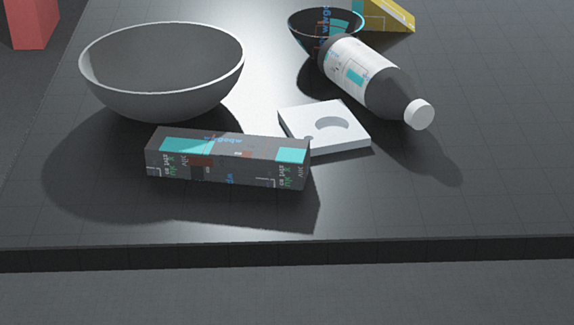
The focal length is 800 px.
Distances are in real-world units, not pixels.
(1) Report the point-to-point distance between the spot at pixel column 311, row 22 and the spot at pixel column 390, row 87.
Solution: Approximately 229 mm.
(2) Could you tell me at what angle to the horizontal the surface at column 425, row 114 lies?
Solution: Approximately 90°.
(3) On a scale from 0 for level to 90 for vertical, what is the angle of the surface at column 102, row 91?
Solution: Approximately 80°.
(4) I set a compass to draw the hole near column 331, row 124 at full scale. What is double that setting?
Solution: Approximately 37 mm.
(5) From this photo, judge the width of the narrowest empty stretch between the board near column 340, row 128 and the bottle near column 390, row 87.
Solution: Approximately 13 mm.
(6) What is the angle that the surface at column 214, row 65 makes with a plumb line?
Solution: Approximately 42°.
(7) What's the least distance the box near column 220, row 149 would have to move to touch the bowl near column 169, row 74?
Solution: Approximately 19 mm.
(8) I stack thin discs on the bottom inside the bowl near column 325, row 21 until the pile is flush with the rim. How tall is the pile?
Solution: Approximately 41 mm.
